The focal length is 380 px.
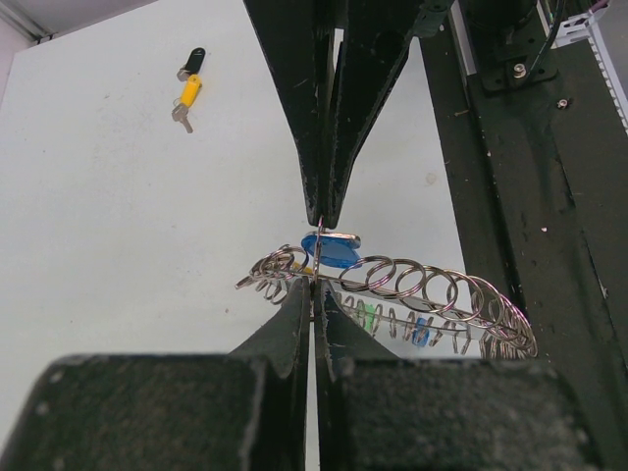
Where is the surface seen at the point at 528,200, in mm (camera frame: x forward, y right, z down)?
(355, 197, -35)

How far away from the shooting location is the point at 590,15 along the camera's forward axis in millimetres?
391

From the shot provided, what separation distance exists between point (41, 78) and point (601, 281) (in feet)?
2.80

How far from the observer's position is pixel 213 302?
427 millimetres

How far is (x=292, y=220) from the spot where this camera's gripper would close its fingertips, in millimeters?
282

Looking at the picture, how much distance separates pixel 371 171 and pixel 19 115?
24.59 inches

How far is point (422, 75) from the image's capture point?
43.5 cm

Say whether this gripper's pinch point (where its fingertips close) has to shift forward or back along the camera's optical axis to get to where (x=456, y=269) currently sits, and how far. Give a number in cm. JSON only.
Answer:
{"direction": "forward", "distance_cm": 21.0}

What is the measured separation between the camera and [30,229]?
55.3 cm

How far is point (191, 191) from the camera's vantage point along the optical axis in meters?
0.48

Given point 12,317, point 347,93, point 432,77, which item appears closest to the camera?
point 347,93

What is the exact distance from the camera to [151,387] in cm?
3.3

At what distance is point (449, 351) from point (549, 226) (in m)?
0.14

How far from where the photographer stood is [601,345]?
0.994 ft

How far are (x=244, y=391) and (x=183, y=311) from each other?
17.08 inches

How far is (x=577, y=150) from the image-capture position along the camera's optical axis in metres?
0.35

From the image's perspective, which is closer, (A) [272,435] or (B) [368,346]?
(A) [272,435]

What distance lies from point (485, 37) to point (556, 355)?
0.33 meters

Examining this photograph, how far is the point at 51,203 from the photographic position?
555 millimetres

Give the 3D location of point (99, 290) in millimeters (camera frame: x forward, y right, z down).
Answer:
(480, -275, 66)

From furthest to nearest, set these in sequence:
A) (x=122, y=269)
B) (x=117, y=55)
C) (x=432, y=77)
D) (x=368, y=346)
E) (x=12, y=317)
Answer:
(x=117, y=55) → (x=12, y=317) → (x=122, y=269) → (x=432, y=77) → (x=368, y=346)

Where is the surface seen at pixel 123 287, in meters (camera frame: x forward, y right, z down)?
(0.471, -0.240, 0.060)

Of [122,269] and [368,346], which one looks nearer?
[368,346]

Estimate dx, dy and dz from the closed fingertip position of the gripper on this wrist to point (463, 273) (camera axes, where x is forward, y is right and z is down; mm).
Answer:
(205, 137, 14)

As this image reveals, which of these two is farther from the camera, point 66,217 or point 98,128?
point 98,128

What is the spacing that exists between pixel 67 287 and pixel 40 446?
56.2cm

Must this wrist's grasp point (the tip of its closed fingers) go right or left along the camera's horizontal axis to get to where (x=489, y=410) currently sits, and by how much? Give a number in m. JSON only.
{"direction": "right", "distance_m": 0.016}
